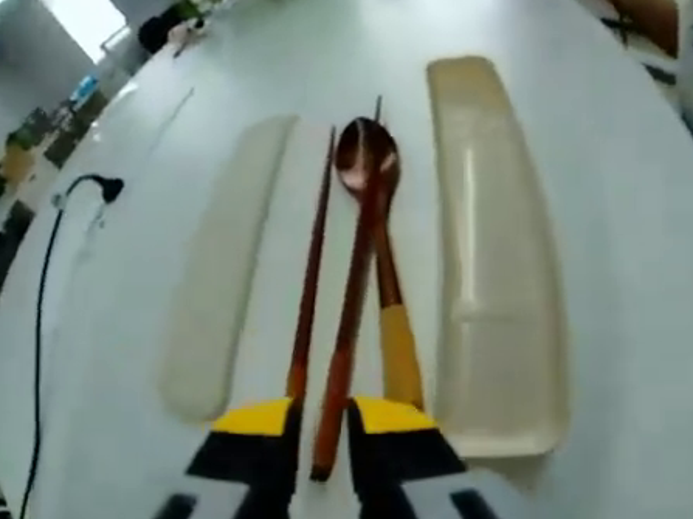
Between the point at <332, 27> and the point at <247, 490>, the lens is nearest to the point at <247, 490>.
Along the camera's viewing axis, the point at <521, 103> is 18.7 cm out.
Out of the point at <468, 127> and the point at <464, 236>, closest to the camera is the point at <464, 236>.
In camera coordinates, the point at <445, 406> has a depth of 12.2 cm.
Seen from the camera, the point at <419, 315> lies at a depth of 14.6 cm.
